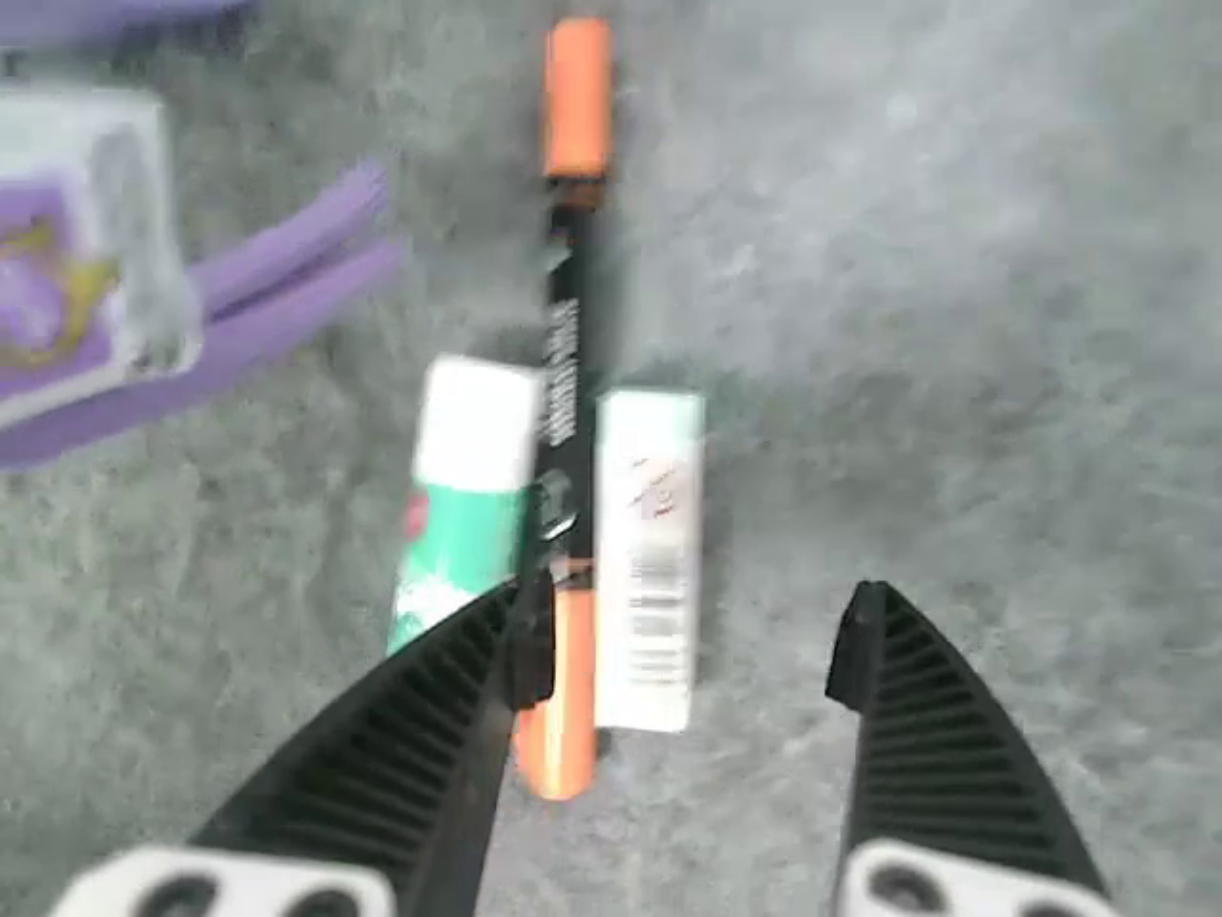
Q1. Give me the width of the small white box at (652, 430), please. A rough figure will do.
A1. 18 millimetres

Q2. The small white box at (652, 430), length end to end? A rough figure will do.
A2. 59 millimetres

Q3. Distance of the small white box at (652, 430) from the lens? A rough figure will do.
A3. 147 millimetres

